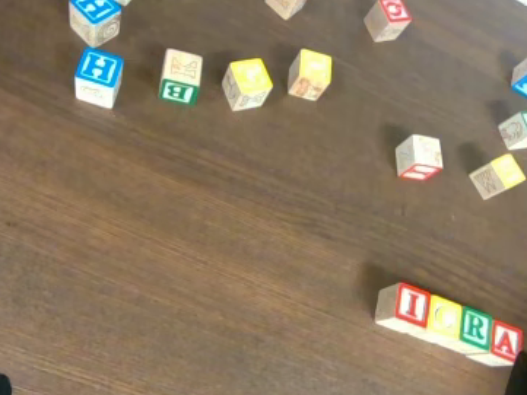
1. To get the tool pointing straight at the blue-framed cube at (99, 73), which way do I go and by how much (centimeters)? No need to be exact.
left: 11, up: 2
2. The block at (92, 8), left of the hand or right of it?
left
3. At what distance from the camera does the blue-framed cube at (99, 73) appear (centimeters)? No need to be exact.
36
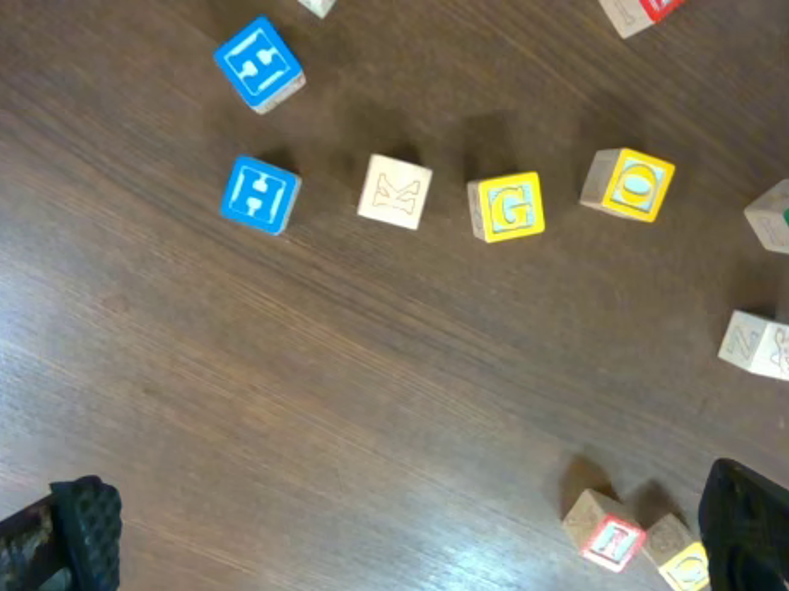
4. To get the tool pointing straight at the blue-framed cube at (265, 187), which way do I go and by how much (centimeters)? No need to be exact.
left: 6, up: 1
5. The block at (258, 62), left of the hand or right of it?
left
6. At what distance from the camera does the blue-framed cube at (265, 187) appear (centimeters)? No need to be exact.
27
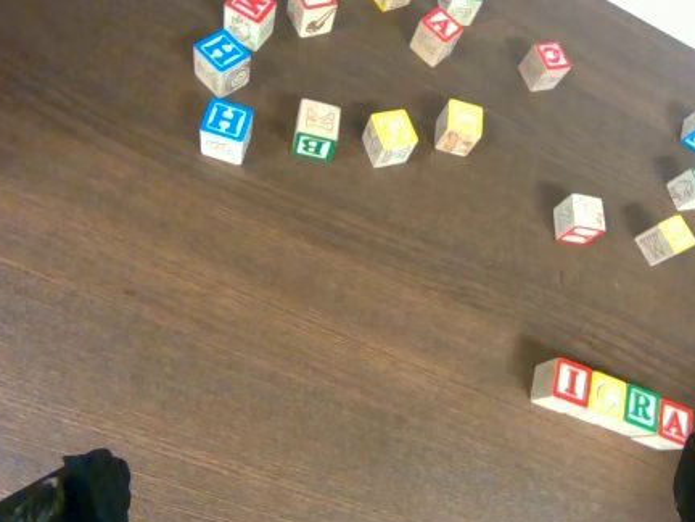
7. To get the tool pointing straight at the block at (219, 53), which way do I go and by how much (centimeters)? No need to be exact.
left: 12, up: 6
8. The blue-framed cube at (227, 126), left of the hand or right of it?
left
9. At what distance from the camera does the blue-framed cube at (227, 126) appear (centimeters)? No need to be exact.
36
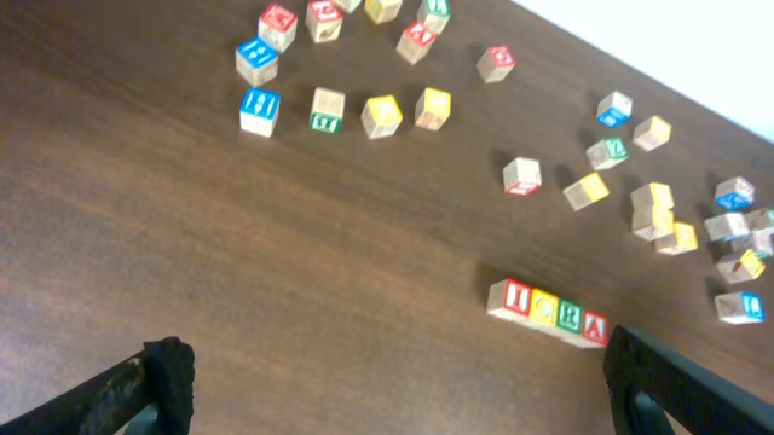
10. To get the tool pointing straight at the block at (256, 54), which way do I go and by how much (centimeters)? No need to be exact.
left: 13, up: 5
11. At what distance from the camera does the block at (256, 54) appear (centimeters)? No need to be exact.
38
